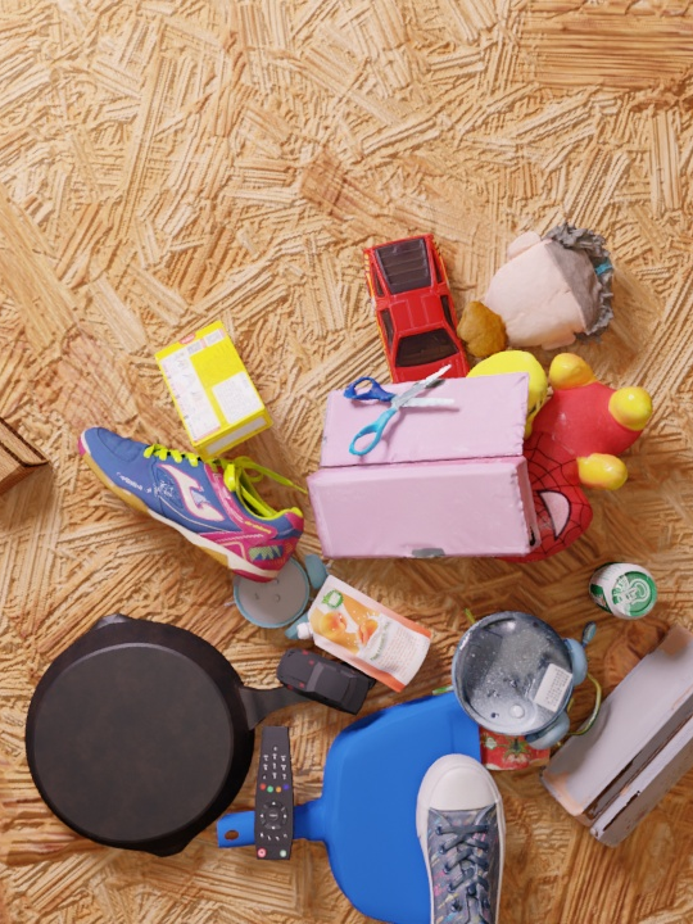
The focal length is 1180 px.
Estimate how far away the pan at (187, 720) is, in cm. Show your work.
Edges: (28, 707), (362, 707)
Real span parallel to the image plane ≈ 32.9 cm
Span in the image = 362 − 28 = 334 px
Depth = focal length × real span / span in the image = 1180 × 32.9 / 334 = 116.2 cm
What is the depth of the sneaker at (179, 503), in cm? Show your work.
Edges: (86, 429), (293, 553)
Real span parallel to the image plane ≈ 23.4 cm
Span in the image = √((293 − 86)² + (553 − 429)²) = 241 px
Depth = focal length × real span / span in the image = 1180 × 23.4 / 241 = 114.6 cm
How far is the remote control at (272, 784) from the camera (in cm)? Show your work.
Edges: (275, 725), (274, 859)
Real span parallel to the image plane ≈ 12.9 cm
Span in the image = √((275 − 274)² + (859 − 725)²) = 134 px
Depth = focal length × real span / span in the image = 1180 × 12.9 / 134 = 113.6 cm
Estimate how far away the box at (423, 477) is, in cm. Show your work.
Edges: (308, 479), (529, 479)
Real span parallel to the image plane ≈ 21.1 cm
Span in the image = 529 − 308 = 221 px
Depth = focal length × real span / span in the image = 1180 × 21.1 / 221 = 112.7 cm
